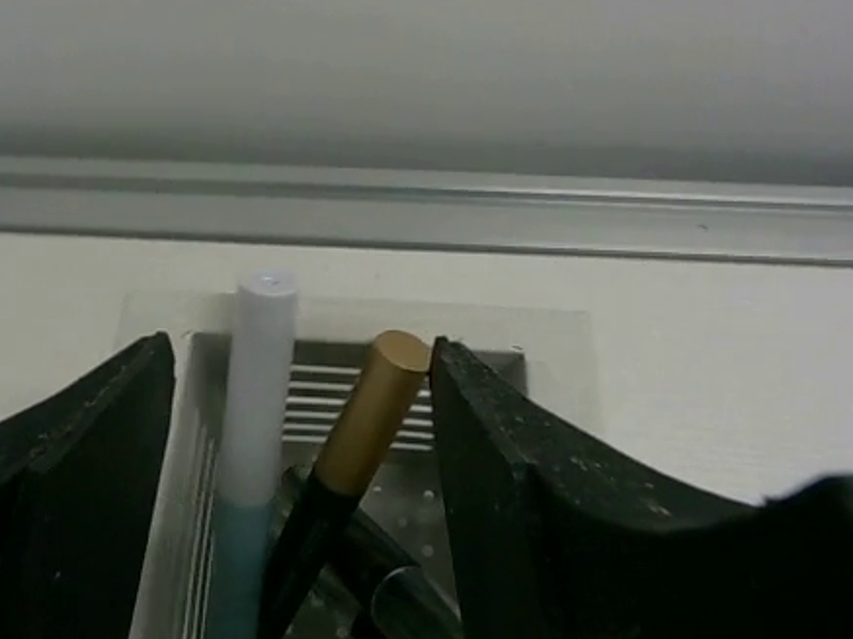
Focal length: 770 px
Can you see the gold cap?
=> Yes
